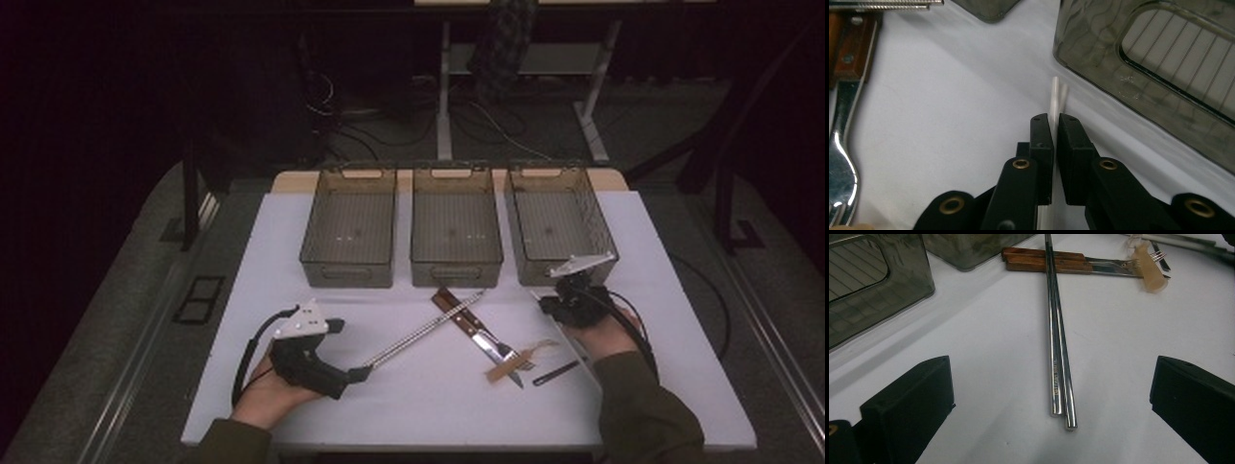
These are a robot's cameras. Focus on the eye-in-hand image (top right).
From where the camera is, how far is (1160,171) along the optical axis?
10.8 cm

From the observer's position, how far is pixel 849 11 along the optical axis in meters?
0.12

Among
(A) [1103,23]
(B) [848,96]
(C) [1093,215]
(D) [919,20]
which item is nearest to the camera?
(C) [1093,215]

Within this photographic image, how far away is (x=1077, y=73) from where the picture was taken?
0.12 m

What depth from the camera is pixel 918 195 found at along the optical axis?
3.99 inches

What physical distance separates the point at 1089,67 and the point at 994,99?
5.6cm

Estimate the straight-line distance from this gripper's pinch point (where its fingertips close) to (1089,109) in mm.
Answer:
27

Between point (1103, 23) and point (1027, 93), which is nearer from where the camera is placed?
point (1103, 23)

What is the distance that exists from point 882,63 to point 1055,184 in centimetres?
12.4

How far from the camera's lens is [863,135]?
0.363 ft

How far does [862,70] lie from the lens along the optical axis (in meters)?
0.12

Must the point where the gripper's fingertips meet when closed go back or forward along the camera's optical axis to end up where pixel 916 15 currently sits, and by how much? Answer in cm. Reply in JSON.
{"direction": "forward", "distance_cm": 2.6}

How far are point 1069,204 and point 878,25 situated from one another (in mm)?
154

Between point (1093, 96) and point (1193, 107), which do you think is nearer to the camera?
point (1193, 107)

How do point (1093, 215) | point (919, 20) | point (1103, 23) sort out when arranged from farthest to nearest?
1. point (919, 20)
2. point (1103, 23)
3. point (1093, 215)

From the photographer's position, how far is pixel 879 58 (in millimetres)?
127

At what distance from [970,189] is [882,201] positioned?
4.2 cm

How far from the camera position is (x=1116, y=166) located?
0.215 feet

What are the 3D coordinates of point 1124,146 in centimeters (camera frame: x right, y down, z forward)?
(5.0, 1.7, 11.3)

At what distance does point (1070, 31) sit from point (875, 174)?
0.12 m

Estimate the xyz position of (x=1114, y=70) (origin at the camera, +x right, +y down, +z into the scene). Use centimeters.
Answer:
(4.1, -2.2, 10.4)

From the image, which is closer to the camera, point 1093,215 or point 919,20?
point 1093,215

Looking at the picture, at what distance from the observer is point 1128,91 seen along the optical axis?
109mm

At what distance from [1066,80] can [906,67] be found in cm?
9.8

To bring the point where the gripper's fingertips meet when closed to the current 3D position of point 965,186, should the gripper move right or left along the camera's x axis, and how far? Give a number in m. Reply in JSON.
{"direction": "left", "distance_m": 0.042}

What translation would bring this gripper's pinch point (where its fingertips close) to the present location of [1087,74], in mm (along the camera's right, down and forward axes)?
(23, -30, 8)

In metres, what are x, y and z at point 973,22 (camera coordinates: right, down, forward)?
(-0.038, -0.062, 0.138)
